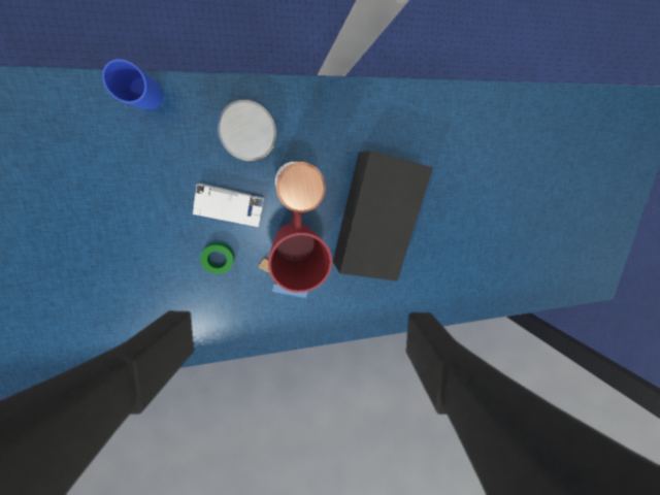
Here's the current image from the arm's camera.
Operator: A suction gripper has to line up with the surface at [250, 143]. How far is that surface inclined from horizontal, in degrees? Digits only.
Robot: 0
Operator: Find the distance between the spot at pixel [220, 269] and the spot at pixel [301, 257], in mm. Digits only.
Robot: 146
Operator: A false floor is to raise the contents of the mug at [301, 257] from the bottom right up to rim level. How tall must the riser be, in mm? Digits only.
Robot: 106
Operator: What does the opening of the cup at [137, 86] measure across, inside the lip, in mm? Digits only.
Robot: 44
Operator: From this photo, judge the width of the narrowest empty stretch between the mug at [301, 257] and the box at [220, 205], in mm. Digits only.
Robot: 33
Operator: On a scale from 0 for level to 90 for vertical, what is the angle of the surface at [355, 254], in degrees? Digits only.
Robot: 0
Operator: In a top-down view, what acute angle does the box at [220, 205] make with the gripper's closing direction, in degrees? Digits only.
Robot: 14
